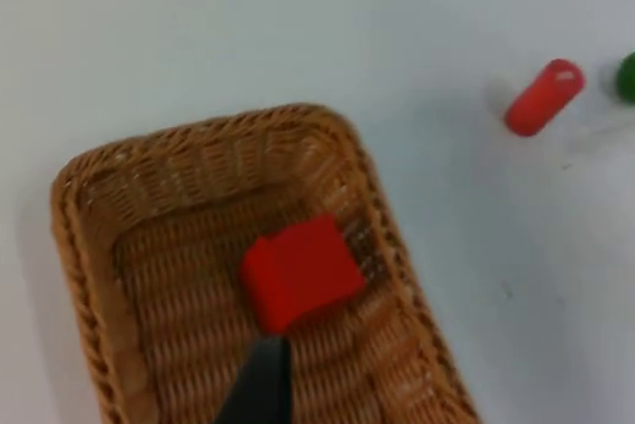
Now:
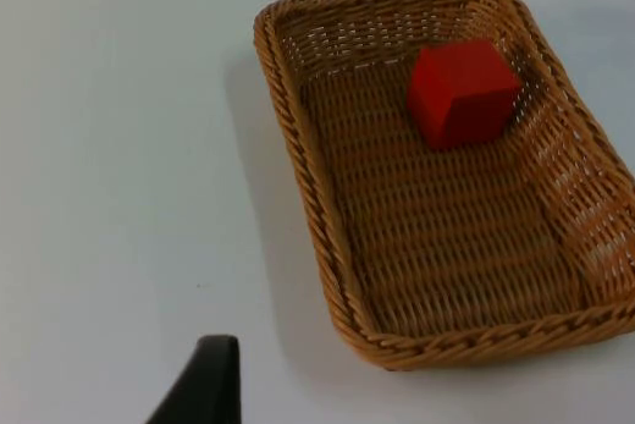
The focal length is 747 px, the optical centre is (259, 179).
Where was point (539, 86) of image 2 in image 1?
[381, 268]
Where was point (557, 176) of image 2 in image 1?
[398, 382]
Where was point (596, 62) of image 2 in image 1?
[433, 183]
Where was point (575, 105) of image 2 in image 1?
[420, 310]
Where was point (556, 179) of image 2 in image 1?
[396, 384]
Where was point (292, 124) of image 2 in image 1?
[107, 369]
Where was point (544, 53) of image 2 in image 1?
[387, 229]
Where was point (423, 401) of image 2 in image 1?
out of view
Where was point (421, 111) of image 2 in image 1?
[256, 296]
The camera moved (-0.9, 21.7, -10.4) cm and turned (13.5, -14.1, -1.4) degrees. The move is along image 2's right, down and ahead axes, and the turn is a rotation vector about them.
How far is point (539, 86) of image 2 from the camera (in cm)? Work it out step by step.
Match in image 1: (381, 268)
Lens distortion: small
Without the rotation = (381, 268) rotated by (-13.5, 14.1, 1.4) degrees = (592, 477)
Parallax in y = 477 - 86 = 391 px
Pixels from centre = 477 - 179 = 298 px
Depth = (focal length * move down - pixels from centre * move ahead) / parallax = (747 * 21.7 - 298 * (-10.4)) / 391 = (16209.9 - (-3099.2)) / 391 = 19309.1 / 391 = 49.4 cm
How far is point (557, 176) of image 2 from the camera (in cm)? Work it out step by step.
Match in image 1: (398, 382)
Lens distortion: small
Without the rotation = (398, 382) rotated by (-13.5, 14.1, 1.4) degrees = (621, 624)
Parallax in y = 624 - 176 = 448 px
Pixels from centre = 624 - 179 = 445 px
Depth = (focal length * move down - pixels from centre * move ahead) / parallax = (747 * 21.7 - 445 * (-10.4)) / 448 = (16209.9 - (-4628)) / 448 = 20837.9 / 448 = 46.5 cm
